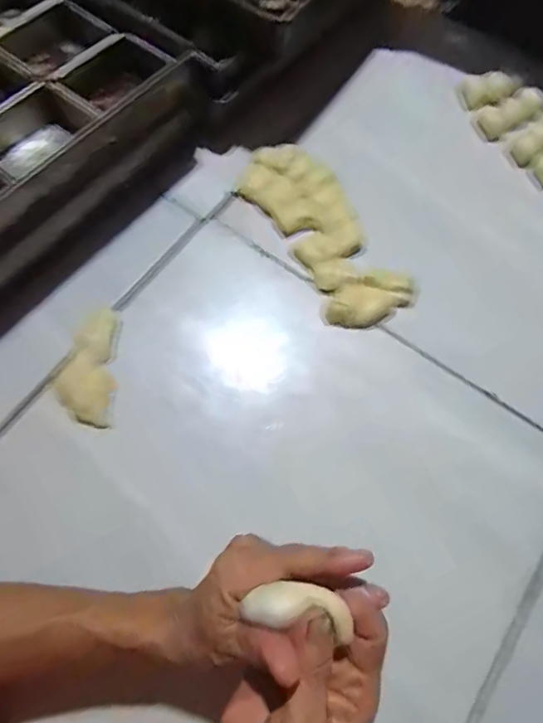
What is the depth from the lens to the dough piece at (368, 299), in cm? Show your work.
Opposite edges: (323, 316), (412, 282)
Physical size parallel to the image plane ≈ 10.9 cm
Apparent size = √((412 − 323)² + (316 − 282)²) = 95 px
Focal length ≈ 470 px
Distance = focal length × physical size ÷ apparent size = 470 × 10.9 ÷ 95 = 53.9 cm
